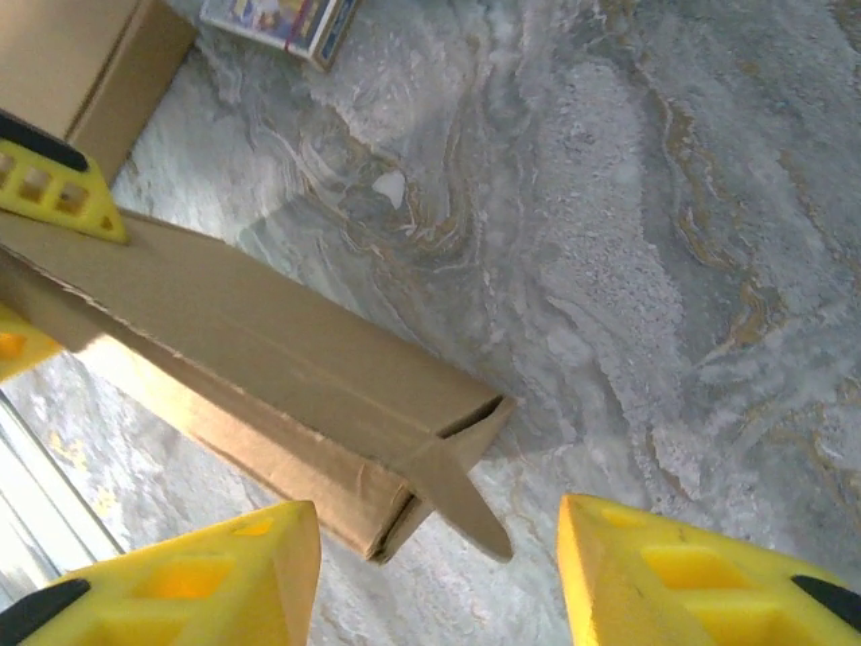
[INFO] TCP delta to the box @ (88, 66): Left 208 millimeters, then up 78 millimeters, then forward 282 millimeters.
